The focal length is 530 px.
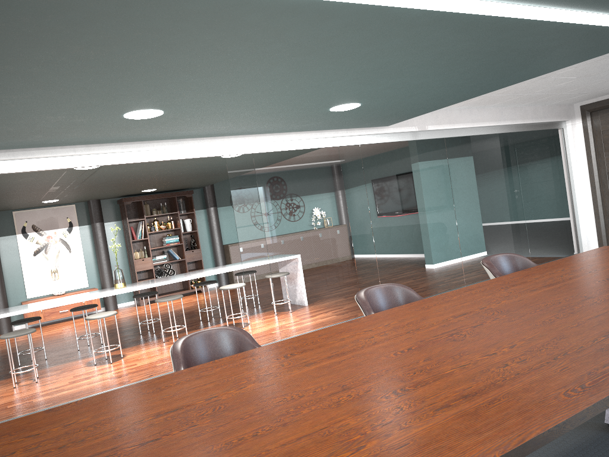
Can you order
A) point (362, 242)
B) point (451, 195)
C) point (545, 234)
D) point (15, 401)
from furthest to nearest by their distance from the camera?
point (545, 234), point (451, 195), point (362, 242), point (15, 401)

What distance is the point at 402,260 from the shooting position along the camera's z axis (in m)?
5.83

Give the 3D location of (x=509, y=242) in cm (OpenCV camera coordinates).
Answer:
(262, 18, 676)

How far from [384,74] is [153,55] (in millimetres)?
1522

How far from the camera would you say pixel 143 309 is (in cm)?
913

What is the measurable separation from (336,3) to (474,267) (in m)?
5.00

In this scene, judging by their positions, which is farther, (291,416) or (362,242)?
(362,242)

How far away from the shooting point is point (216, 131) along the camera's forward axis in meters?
4.41

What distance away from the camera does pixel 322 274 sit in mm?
5289

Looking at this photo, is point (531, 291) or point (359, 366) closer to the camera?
point (359, 366)

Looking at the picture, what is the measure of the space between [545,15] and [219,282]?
8941mm

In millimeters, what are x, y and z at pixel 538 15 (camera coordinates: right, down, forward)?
(1100, -1002, 2483)

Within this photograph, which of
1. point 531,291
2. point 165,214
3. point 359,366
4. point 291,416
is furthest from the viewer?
point 165,214

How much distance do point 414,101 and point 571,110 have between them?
4.20 meters

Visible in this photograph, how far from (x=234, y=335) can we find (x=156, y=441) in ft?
3.81

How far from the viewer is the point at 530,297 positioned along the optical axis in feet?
8.27

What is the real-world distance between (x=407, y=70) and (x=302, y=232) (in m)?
2.28

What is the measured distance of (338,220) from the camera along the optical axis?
213 inches

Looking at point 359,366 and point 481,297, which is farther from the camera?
point 481,297

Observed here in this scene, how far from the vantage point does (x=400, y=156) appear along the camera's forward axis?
5.90m

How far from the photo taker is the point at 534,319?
2121 mm

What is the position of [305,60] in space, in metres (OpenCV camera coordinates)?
(0.00, -0.86, 2.70)

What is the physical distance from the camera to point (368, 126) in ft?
17.8
